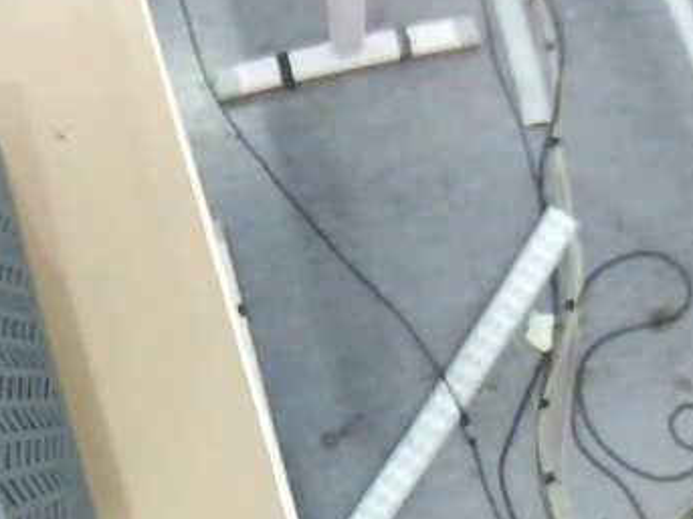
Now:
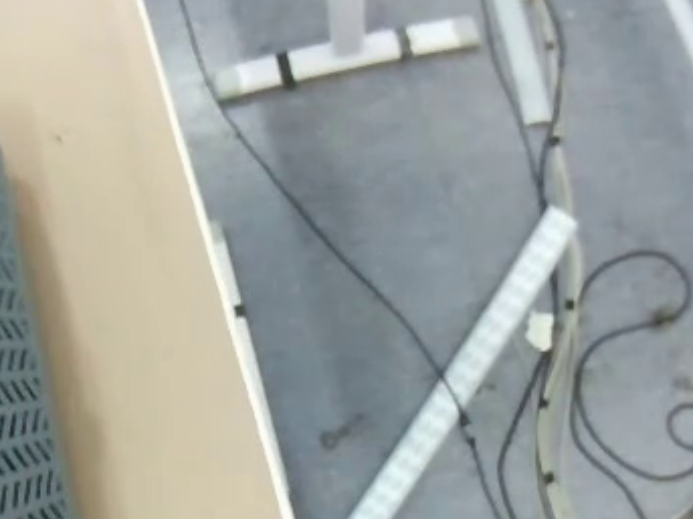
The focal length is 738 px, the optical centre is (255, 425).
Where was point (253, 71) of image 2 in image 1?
[253, 72]
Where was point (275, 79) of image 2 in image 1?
[275, 80]
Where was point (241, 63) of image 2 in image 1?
[241, 63]
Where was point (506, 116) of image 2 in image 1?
[505, 116]
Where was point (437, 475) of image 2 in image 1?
[437, 475]
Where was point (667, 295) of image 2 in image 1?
[668, 296]
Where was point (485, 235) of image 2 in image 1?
[486, 235]
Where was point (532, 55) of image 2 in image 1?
[532, 55]
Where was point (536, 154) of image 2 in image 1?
[535, 155]
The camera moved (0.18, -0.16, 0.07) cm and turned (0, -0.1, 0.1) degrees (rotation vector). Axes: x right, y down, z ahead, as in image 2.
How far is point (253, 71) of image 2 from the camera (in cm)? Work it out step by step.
In image 1: (253, 72)
Lens distortion: too large to triangulate
Depth by eye: about 126.4 cm
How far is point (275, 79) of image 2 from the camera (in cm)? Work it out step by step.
In image 1: (275, 80)
Lens distortion: too large to triangulate
Depth by eye: about 125.8 cm
